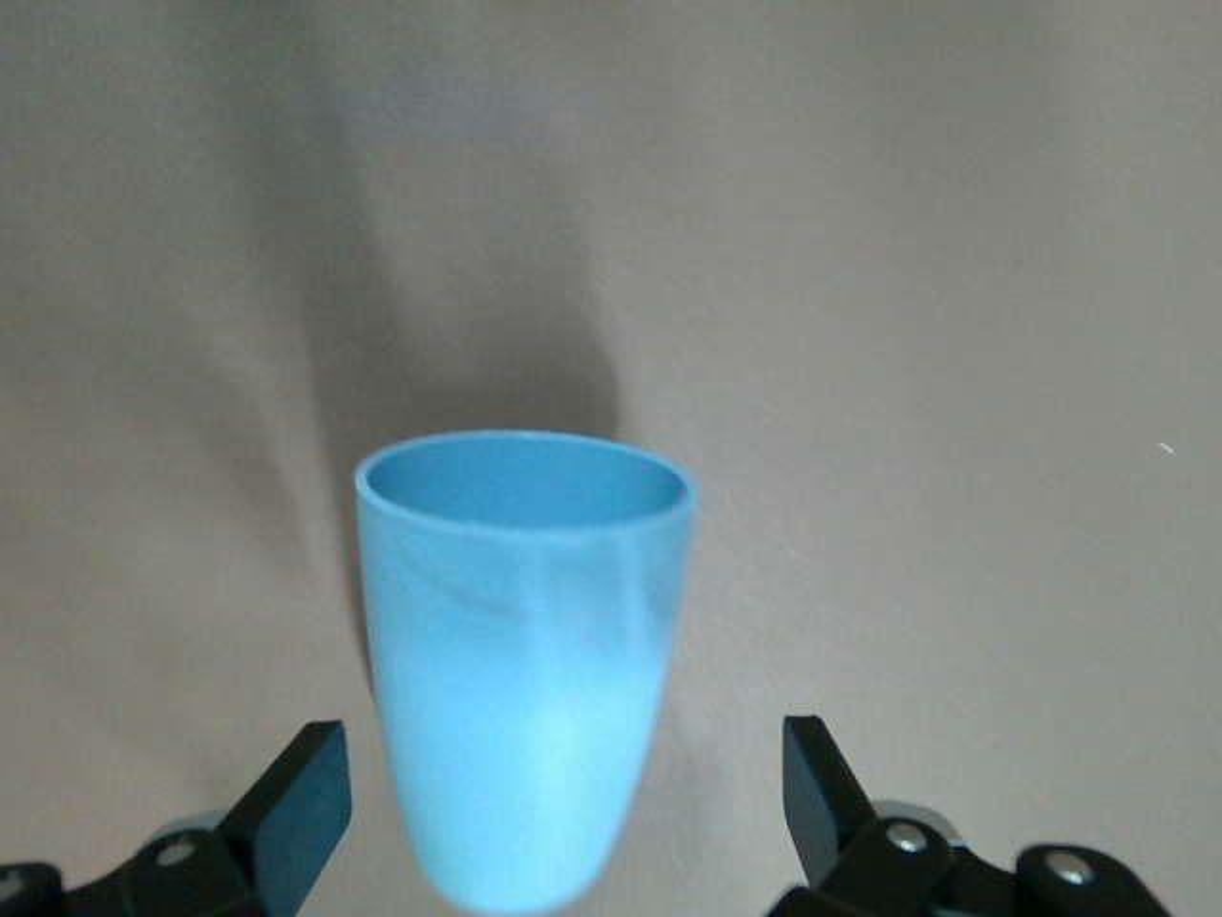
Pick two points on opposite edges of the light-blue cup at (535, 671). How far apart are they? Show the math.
Physical size ≈ 7.3 cm
Opposite edges: (373, 671), (665, 671)
Apparent size = 665 − 373 = 292 px
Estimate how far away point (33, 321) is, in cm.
18.9
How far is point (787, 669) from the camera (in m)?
0.239
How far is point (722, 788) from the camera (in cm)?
24.2
